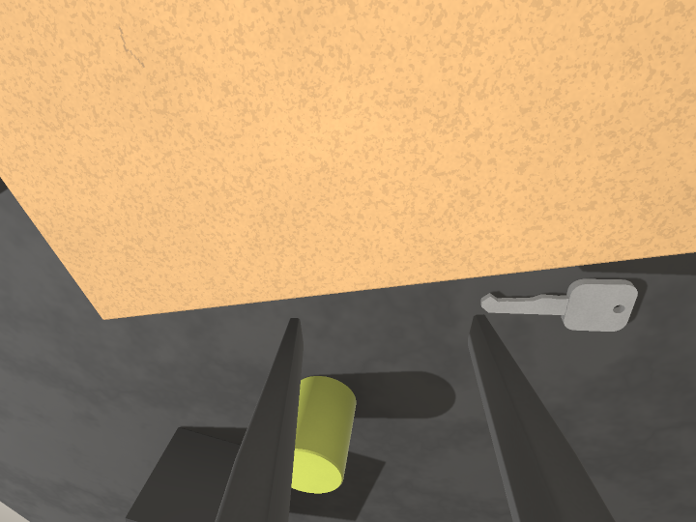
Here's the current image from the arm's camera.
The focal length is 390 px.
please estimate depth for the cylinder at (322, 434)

17.5 cm

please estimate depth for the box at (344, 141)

7.4 cm

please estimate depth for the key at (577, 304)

15.2 cm

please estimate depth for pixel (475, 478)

22.8 cm

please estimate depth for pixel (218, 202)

8.5 cm

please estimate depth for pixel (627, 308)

14.9 cm

